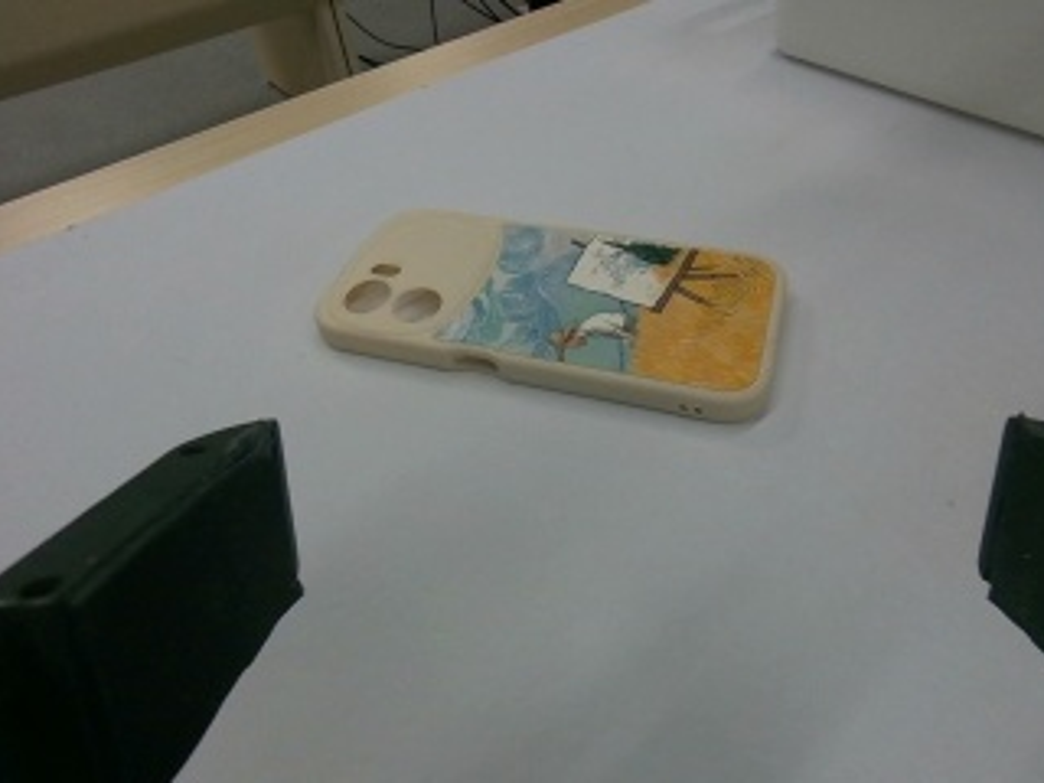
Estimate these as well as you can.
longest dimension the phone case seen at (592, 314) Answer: 167 mm
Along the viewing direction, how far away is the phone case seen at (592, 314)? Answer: 255 mm
